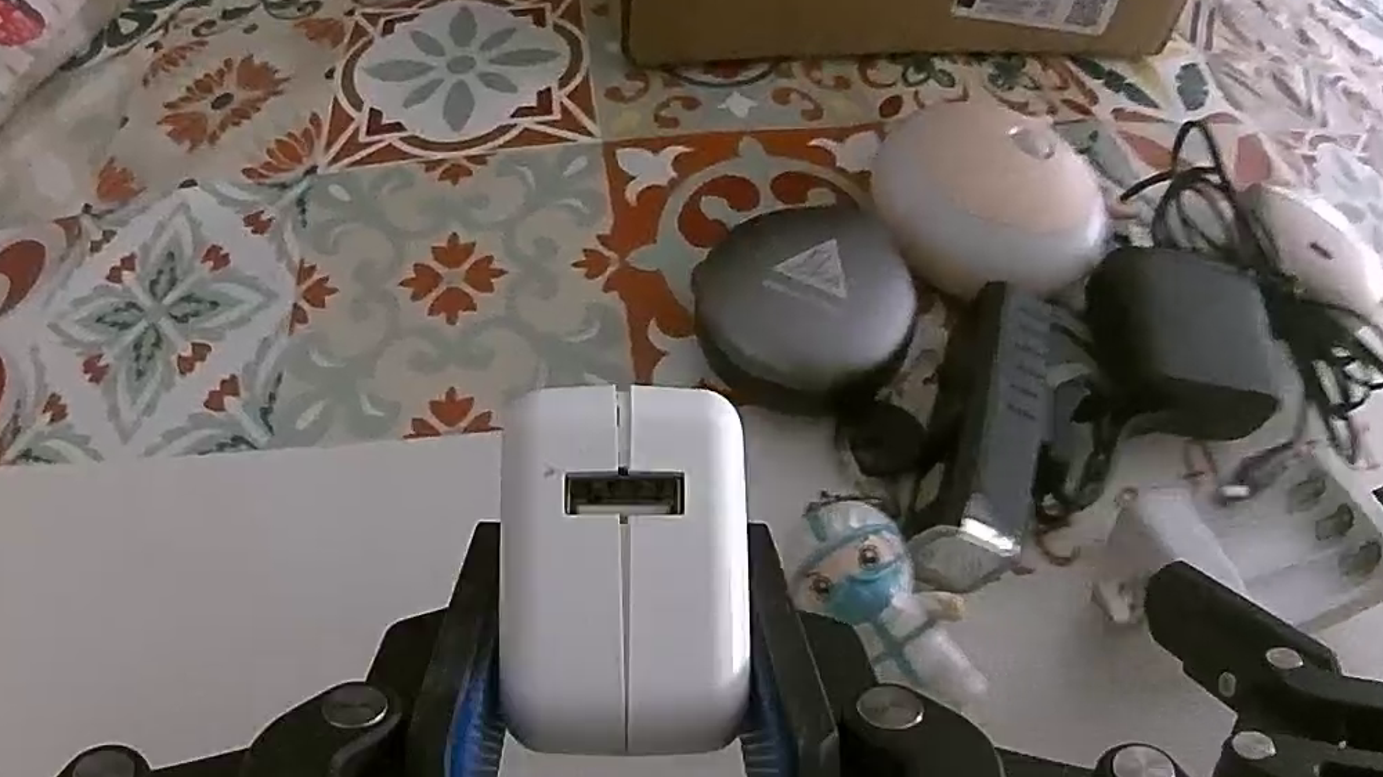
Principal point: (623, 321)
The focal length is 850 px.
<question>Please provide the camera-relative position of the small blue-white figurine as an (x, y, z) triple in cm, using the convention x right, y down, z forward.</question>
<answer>(4.6, 4.6, 15.8)</answer>
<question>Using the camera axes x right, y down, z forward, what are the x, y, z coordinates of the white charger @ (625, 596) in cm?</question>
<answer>(0.1, 2.8, 9.0)</answer>
